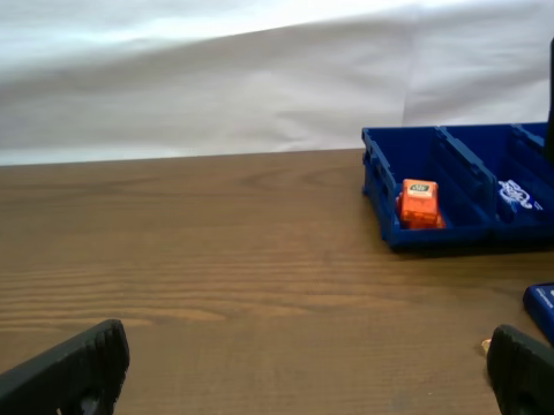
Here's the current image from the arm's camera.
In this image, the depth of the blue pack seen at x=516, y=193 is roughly four hundred twenty-eight millimetres.
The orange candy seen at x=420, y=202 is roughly forty-one millimetres across.
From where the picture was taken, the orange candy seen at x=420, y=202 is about three hundred eighty-eight millimetres away.
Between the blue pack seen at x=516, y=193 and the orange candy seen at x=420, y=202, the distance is one hundred thirty millimetres.
